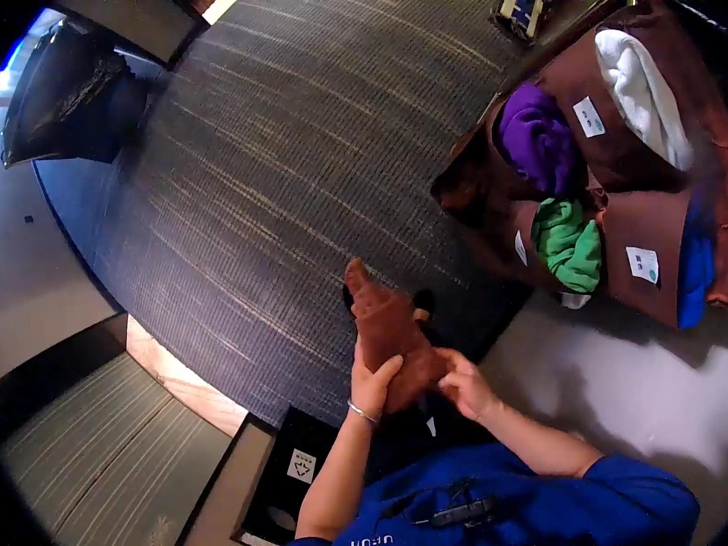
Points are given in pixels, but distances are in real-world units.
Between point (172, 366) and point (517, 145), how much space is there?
1675mm

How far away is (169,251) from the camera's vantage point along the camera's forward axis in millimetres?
1084

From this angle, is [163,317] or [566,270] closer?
[566,270]

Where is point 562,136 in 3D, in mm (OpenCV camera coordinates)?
(252, -177, 260)

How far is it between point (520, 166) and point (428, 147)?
708mm

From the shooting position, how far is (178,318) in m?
1.140

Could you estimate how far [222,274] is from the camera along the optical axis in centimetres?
108.1

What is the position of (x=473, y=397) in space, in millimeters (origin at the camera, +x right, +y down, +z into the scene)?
(152, 177, 344)

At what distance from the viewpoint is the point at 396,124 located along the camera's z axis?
3.057 ft

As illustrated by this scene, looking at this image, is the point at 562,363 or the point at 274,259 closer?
the point at 562,363

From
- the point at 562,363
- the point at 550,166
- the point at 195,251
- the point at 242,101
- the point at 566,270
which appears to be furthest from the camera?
the point at 195,251

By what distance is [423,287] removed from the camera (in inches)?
41.46

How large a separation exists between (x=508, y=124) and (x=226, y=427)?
1.655 meters

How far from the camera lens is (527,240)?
367 millimetres

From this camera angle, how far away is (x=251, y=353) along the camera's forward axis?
1142mm

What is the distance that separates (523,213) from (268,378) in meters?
1.185

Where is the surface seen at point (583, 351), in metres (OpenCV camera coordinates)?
(0.541, 0.200, 0.516)

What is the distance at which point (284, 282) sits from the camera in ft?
3.558

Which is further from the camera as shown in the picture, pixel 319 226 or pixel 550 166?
pixel 319 226

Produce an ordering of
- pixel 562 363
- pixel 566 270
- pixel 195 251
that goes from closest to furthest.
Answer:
1. pixel 566 270
2. pixel 562 363
3. pixel 195 251

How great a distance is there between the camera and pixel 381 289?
16.10 inches

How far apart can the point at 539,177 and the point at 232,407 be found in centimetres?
150.9

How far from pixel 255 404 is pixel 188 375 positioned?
15.84 inches
